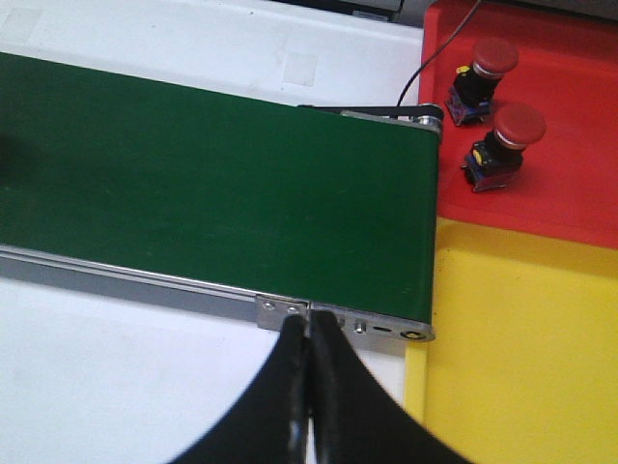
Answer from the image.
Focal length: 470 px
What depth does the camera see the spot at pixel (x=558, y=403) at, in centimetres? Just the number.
34.2
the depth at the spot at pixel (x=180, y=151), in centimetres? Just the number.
33.6
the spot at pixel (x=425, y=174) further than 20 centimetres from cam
Yes
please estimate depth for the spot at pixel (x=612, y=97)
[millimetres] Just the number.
486
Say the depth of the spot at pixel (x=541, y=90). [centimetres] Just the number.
48.5
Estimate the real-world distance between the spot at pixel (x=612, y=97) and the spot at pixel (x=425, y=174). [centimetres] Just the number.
28.2
